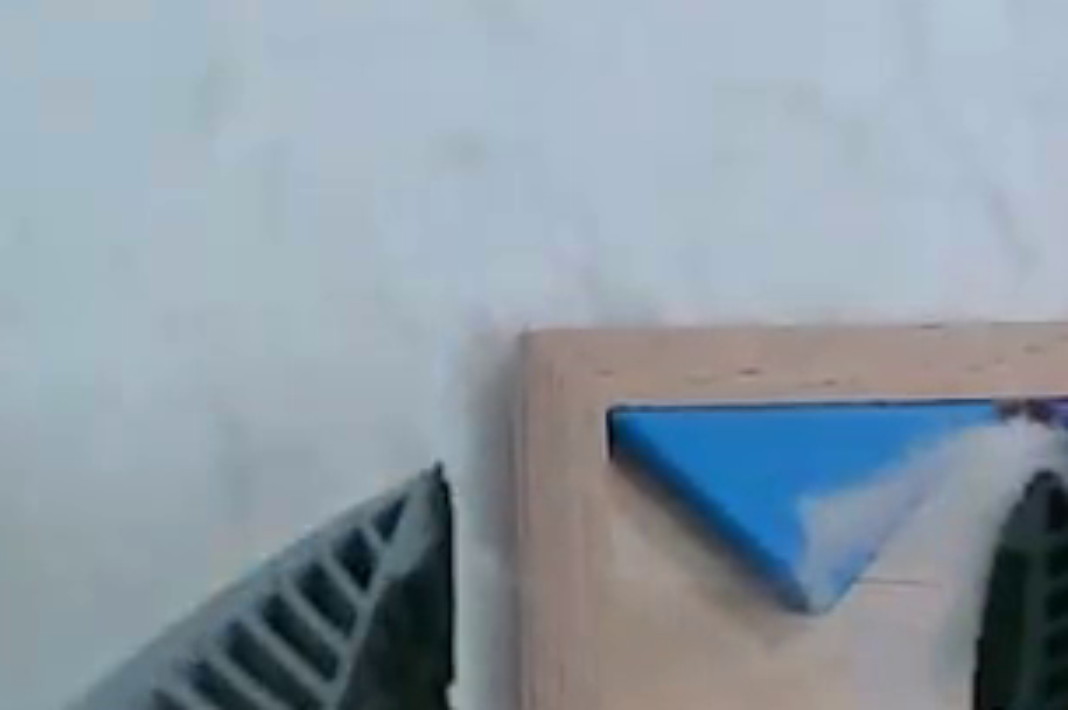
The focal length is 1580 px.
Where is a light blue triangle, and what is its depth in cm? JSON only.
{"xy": [740, 463], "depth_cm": 18.4}
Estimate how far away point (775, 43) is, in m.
0.21
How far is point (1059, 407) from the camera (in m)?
0.19
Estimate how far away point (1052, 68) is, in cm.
21.2
